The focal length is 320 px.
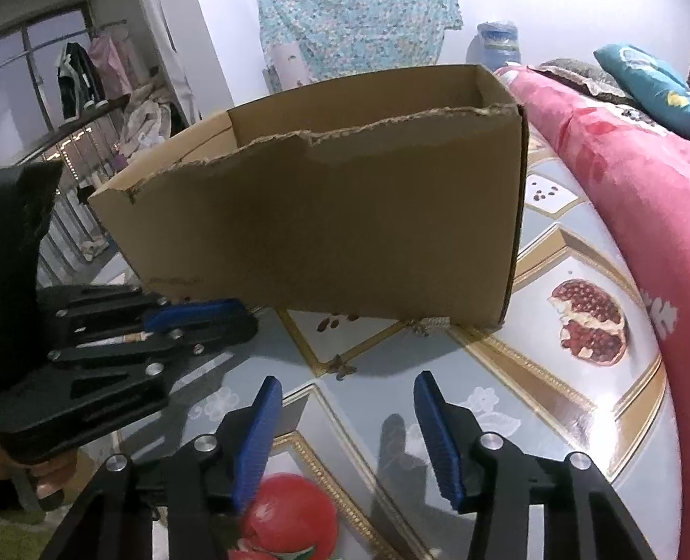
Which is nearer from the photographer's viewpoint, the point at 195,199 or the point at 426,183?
the point at 426,183

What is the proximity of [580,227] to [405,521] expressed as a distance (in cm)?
23.1

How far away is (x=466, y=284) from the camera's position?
0.464 feet

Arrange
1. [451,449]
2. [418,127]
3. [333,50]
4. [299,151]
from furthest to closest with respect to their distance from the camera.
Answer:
[333,50], [299,151], [418,127], [451,449]

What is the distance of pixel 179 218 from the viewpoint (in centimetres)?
16.9

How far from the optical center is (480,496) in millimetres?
57

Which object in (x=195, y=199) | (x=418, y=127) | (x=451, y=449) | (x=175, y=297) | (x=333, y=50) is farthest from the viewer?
(x=333, y=50)

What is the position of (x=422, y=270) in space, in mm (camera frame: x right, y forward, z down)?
(36, 144, -5)

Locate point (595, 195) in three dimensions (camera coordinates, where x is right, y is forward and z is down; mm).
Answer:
(278, 264, -101)

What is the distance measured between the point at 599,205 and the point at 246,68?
2103 millimetres

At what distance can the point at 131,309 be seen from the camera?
144mm

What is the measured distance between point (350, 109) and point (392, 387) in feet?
0.915

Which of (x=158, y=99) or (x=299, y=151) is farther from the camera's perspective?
(x=158, y=99)

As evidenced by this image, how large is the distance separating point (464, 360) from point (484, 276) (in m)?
0.044

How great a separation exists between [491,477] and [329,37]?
2.326 m

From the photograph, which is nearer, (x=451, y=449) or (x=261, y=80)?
(x=451, y=449)

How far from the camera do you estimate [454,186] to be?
0.110 metres

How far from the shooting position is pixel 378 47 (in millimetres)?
1664

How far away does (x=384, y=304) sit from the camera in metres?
0.170

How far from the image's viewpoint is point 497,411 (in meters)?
0.121

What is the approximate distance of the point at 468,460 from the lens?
6.9 centimetres

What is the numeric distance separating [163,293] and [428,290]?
228 millimetres

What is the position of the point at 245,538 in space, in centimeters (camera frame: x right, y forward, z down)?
(-4.5, 10.2, 11.4)
